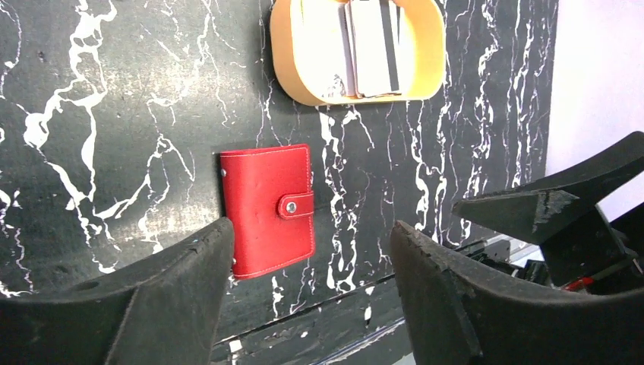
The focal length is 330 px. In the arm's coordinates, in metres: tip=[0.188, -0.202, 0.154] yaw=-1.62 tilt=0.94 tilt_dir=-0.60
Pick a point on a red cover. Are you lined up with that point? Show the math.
Red cover: pixel (264, 172)
Where the gripper would land, going straight down: (211, 190)
Error right in the image ≈ 0.036 m
Error up in the image ≈ 0.014 m
Image right, in the arm's axes = (cos(yaw), sin(yaw)) = (cos(-1.62), sin(-1.62)) = (-0.049, -0.999)
Image up, in the arm's axes = (-sin(yaw), cos(yaw)) = (0.999, -0.049)
Move = error right * image right + error up * image up = 0.036 * (-0.049, -0.999) + 0.014 * (0.999, -0.049) = (0.012, -0.037) m
New position = tip + move = (0.188, -0.202) + (0.012, -0.037) = (0.200, -0.239) m
Length of the move = sqrt(0.012^2 + (-0.037)^2) = 0.039 m
Lined up (within 0.02 m)? 0.039 >= 0.02, so no
